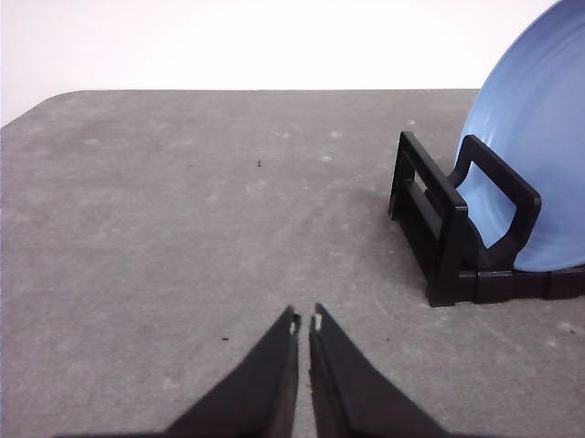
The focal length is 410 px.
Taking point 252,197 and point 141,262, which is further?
point 252,197

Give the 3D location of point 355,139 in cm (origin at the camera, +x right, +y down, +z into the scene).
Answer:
(6.4, -10.0, 52.4)

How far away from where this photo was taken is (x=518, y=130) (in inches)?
13.38

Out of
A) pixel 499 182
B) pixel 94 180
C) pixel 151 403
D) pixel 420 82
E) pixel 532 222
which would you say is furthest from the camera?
pixel 420 82

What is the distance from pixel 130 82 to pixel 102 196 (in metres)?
0.360

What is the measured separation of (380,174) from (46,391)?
0.341 meters

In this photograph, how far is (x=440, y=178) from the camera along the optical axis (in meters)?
0.273

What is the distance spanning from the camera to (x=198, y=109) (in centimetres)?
61.5

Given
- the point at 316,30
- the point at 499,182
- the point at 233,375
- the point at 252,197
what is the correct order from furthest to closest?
the point at 316,30, the point at 252,197, the point at 499,182, the point at 233,375

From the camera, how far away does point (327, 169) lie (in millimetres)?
453

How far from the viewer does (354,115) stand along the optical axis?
59.8 cm

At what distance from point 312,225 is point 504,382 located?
7.32 inches

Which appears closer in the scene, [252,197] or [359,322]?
[359,322]

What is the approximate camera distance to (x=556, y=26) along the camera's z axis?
30.8 centimetres

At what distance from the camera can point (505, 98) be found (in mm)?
350

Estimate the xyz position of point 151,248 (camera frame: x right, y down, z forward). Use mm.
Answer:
(-122, 24, 332)

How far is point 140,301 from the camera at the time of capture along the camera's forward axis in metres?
0.283

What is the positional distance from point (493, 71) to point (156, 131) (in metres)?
0.396

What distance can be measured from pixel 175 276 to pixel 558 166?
0.946ft

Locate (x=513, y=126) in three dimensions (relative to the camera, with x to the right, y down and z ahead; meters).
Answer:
(0.173, -0.076, 0.345)

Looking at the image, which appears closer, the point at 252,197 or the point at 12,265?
the point at 12,265

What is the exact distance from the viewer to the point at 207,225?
14.13 inches

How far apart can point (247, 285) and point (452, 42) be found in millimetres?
567
